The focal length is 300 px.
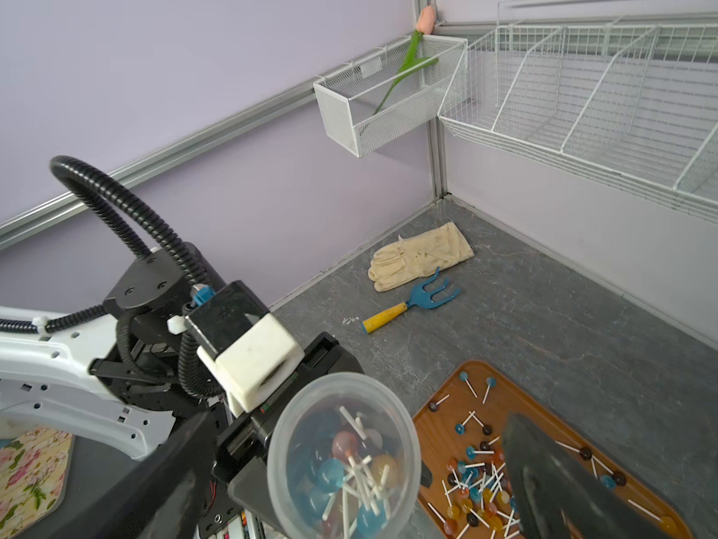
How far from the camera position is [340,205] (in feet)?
2.505

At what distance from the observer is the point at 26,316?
10.65 inches

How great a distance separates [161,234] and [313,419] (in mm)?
126

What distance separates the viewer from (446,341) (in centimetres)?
58.6

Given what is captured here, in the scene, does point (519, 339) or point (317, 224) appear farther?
point (317, 224)

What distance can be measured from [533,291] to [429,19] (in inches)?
22.00

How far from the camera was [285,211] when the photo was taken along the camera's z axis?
0.695 m

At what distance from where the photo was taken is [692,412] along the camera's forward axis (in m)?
0.428

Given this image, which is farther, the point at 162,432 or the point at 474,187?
the point at 474,187

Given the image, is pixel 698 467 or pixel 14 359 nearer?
pixel 14 359

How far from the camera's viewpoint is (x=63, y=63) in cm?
42.5

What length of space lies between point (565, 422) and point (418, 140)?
2.135 feet

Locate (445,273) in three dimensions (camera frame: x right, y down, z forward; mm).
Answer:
(199, 7, 696)

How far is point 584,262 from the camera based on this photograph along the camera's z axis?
2.019ft

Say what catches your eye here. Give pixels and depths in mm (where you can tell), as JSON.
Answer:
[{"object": "tray", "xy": [450, 387], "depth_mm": 525}, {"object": "upright jar", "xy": [344, 455]}]

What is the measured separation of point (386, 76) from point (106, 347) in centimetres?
65.5

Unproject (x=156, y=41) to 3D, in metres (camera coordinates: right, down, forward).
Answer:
(-0.317, -0.333, 0.462)

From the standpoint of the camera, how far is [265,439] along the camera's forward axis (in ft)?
0.580
